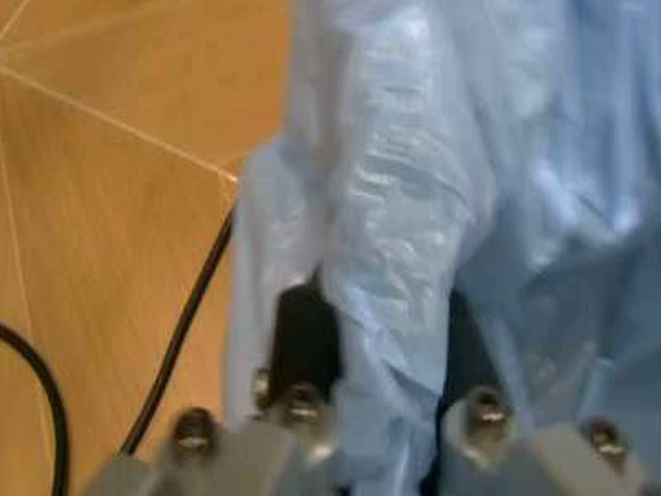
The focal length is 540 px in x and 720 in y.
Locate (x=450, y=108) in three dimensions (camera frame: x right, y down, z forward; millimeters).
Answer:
(26, -23, 118)

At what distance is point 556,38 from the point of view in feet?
0.468

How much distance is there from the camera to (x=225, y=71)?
39.7cm

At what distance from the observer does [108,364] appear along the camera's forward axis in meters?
0.314

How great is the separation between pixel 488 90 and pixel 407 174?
0.039 m

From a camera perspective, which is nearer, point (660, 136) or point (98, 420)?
point (660, 136)

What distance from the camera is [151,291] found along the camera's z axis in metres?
0.329

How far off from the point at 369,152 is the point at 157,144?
287 millimetres

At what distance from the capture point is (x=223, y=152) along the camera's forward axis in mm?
370

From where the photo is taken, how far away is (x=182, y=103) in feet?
1.257

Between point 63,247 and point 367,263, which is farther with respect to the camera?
point 63,247

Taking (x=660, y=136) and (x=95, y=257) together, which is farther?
(x=95, y=257)

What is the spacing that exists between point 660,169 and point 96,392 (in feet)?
0.953

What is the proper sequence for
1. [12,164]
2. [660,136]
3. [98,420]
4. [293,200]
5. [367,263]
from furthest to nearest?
1. [12,164]
2. [98,420]
3. [660,136]
4. [293,200]
5. [367,263]

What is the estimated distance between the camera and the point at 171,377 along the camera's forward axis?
325mm

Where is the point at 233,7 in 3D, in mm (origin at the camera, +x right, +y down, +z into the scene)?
(-75, -140, 421)

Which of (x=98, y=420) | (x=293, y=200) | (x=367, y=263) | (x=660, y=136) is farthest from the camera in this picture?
(x=98, y=420)

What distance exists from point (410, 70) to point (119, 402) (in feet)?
0.837

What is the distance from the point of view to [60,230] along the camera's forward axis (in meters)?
0.338

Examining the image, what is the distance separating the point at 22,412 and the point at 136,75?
19.0 centimetres

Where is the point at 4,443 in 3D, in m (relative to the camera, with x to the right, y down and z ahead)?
(-0.192, 0.086, 0.305)

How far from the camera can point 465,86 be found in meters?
0.134

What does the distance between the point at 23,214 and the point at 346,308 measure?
31.0 centimetres
